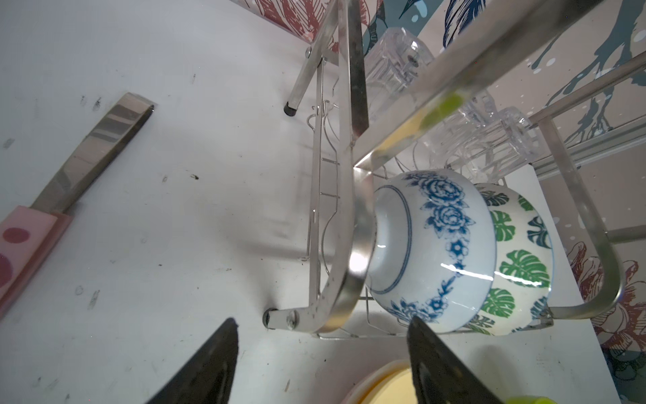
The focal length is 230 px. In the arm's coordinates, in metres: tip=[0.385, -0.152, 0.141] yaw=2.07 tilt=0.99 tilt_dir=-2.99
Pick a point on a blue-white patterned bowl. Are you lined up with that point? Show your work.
Blue-white patterned bowl: at (429, 279)
Going straight down, the gripper lands at: (251, 320)
Offset right in the image ~ 0.075 m
Offset up in the image ~ 0.022 m
Image right, in the arm's axes = (cos(yaw), sin(yaw)) = (cos(2.07), sin(2.07)) = (-0.479, 0.878)
Image up, in the arm's axes = (-sin(yaw), cos(yaw)) = (-0.878, -0.479)
Move = offset right * image right + offset up * image up = 0.075 * (-0.479, 0.878) + 0.022 * (-0.878, -0.479) = (-0.055, 0.055) m
Goal = tip + move = (0.385, -0.152) + (-0.055, 0.055) = (0.330, -0.097) m
Length of the move = sqrt((-0.055)**2 + 0.055**2) = 0.078 m
Lined up (within 0.02 m)? 0.078 >= 0.02, so no
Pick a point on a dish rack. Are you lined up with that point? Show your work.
Dish rack: at (512, 27)
Going straight down, the gripper lands at: (251, 320)
Offset right in the image ~ 0.012 m
Offset up in the image ~ 0.068 m
Image right, in the arm's axes = (cos(yaw), sin(yaw)) = (cos(2.07), sin(2.07)) = (-0.479, 0.878)
Image up, in the arm's axes = (-sin(yaw), cos(yaw)) = (-0.878, -0.479)
Move = offset right * image right + offset up * image up = 0.012 * (-0.479, 0.878) + 0.068 * (-0.878, -0.479) = (-0.065, -0.022) m
Goal = tip + move = (0.385, -0.152) + (-0.065, -0.022) = (0.320, -0.174) m
Length of the move = sqrt((-0.065)**2 + (-0.022)**2) = 0.069 m
Lined up (within 0.02 m)? 0.069 >= 0.02, so no
